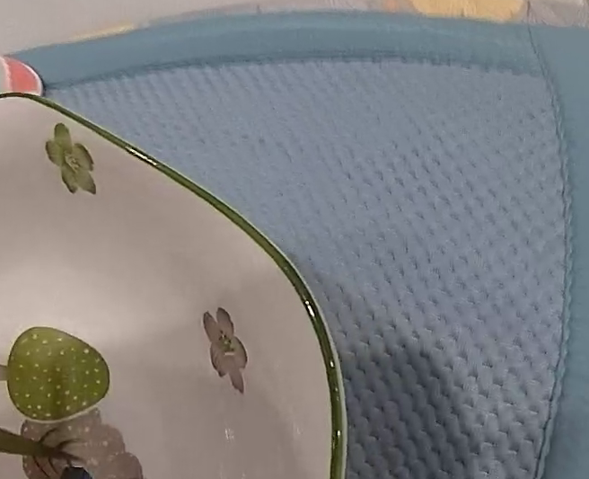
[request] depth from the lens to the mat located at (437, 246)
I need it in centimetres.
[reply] 20.2 cm
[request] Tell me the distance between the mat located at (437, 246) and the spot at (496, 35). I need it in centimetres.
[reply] 11.7 cm
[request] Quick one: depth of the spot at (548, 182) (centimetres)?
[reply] 20.5 cm
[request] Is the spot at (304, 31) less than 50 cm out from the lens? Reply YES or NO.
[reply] YES
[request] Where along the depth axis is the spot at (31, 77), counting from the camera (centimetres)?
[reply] 28.4 cm
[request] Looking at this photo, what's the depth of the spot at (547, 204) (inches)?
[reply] 7.9 in
